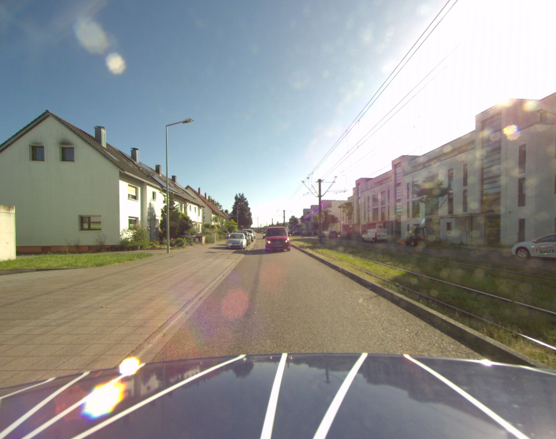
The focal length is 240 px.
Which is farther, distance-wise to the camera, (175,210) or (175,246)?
(175,210)

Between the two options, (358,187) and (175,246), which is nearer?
(175,246)

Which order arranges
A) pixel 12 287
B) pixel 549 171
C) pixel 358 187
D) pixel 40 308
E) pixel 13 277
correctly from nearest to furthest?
pixel 40 308 → pixel 12 287 → pixel 13 277 → pixel 549 171 → pixel 358 187

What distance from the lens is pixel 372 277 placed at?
299 inches

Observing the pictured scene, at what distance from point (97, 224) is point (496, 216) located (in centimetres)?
3853

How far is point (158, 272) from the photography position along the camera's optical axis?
9202 millimetres

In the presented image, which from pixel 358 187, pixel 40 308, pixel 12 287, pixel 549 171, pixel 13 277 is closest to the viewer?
pixel 40 308

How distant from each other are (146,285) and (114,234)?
15.2 m

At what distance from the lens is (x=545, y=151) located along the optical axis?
18714 mm

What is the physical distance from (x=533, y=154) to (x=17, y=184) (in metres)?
40.8

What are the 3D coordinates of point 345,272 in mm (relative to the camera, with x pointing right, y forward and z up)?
(2361, 7962, -1828)

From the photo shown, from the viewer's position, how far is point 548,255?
36.6 feet

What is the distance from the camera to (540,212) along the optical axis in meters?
18.5

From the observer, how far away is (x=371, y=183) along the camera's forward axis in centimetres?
5055

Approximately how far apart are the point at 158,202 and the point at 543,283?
91.8ft

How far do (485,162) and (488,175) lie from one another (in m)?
1.40

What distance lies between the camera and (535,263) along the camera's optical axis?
1099 centimetres

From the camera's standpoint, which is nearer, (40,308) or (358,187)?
(40,308)

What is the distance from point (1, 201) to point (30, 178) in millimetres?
2719

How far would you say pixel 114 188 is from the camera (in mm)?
19453

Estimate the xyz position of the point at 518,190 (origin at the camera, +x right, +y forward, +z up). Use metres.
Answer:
(20.71, 19.80, 2.49)

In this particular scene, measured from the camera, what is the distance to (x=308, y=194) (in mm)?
26816

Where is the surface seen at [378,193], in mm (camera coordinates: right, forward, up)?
(19890, 46484, 4935)
